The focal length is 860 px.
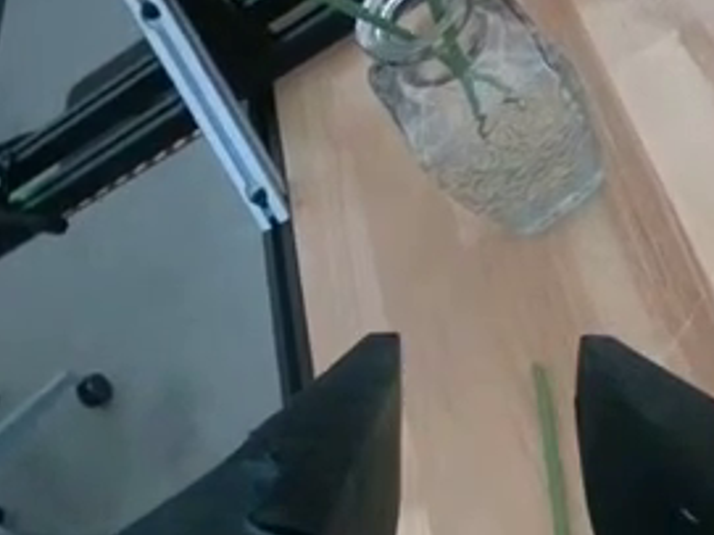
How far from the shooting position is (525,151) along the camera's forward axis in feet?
1.04

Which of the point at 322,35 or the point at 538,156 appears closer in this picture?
the point at 538,156

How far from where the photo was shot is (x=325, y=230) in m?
0.46

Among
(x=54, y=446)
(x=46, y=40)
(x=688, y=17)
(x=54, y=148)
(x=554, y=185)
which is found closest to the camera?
(x=554, y=185)

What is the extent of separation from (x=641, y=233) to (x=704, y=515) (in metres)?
0.30

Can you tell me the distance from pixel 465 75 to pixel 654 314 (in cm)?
12.3

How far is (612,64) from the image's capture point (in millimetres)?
392

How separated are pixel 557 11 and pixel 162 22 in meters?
0.21

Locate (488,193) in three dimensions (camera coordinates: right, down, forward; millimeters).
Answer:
(52, -29, 330)

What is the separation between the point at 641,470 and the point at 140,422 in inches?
62.48

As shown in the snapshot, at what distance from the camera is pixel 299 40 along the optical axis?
518 mm

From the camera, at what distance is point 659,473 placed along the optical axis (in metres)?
0.08

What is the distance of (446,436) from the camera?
0.36m

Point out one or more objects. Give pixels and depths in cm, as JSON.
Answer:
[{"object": "jar", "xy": [491, 112], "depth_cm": 30.3}, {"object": "thin stem", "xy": [557, 491], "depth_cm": 32.4}]

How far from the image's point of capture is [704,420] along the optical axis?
7.9cm

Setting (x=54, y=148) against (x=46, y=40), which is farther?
(x=46, y=40)

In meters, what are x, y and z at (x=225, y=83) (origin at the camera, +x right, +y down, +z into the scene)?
(-0.073, -0.104, 0.478)

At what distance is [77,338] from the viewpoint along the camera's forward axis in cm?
180.4
